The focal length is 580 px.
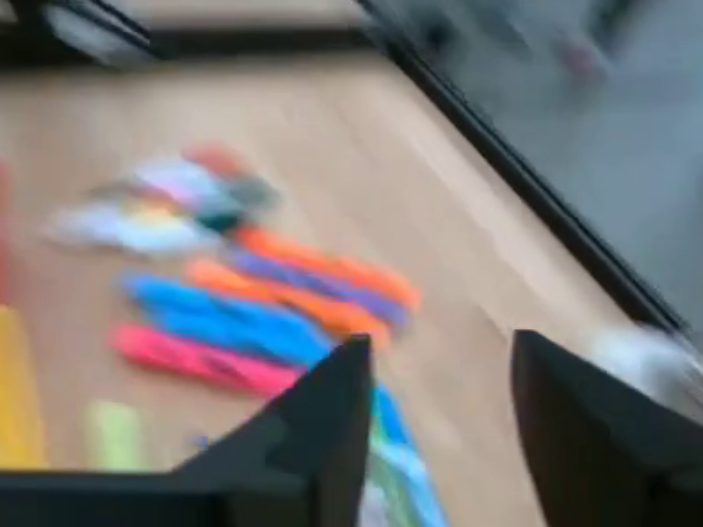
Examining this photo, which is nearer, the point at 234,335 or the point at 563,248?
the point at 234,335

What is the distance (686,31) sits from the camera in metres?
3.541

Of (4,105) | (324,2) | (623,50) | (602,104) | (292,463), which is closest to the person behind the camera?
(292,463)

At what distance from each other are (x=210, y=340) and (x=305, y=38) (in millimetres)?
402

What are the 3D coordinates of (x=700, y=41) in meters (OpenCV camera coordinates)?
(2.199, -1.397, 3.469)

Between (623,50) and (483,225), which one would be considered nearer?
(483,225)

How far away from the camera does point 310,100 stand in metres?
0.563

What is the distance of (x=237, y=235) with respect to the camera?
16.44 inches

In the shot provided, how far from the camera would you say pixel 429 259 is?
0.443m

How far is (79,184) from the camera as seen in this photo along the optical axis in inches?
16.87

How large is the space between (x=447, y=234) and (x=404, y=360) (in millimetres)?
135

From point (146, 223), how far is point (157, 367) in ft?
0.366

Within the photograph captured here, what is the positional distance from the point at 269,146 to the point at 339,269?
16.1cm

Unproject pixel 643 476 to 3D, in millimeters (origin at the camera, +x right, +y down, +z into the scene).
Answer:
(31, 23, 60)

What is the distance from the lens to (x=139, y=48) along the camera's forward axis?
53.6cm

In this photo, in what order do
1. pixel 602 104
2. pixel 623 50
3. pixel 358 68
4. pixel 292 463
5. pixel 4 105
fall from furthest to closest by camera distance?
pixel 623 50 → pixel 602 104 → pixel 358 68 → pixel 4 105 → pixel 292 463

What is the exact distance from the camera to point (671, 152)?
2.462 m

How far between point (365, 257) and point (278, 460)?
0.372 meters

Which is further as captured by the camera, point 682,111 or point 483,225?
point 682,111

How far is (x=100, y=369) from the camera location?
1.092 ft

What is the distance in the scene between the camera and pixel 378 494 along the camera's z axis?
302 mm

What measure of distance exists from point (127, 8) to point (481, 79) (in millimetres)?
2183

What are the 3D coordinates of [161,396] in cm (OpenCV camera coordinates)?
(-10.6, 7.4, 32.8)
